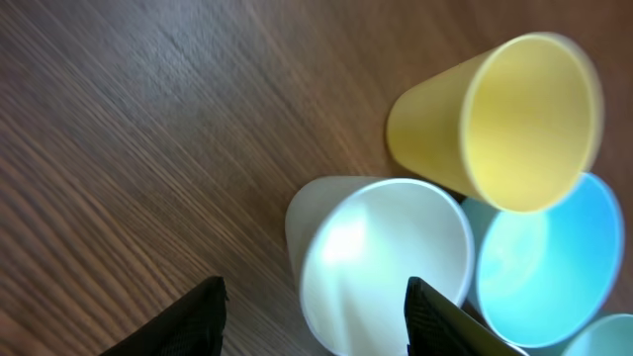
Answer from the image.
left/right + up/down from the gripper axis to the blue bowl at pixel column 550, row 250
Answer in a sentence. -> The sideways and vertical offset from the gripper's axis to the blue bowl at pixel column 550, row 250 is 18 centimetres right and 9 centimetres down.
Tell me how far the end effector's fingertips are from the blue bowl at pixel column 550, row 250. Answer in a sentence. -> The straight-line distance between the gripper tips and the blue bowl at pixel column 550, row 250 is 24 centimetres.
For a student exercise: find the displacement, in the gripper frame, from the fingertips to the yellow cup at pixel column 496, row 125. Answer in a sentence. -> The gripper-frame move from the fingertips to the yellow cup at pixel column 496, row 125 is 10 centimetres right, 2 centimetres up and 11 centimetres forward.
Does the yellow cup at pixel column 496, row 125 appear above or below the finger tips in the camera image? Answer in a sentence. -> The yellow cup at pixel column 496, row 125 appears above the finger tips in the camera image.
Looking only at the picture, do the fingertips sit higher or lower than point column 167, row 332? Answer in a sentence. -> The fingertips are higher in the picture.
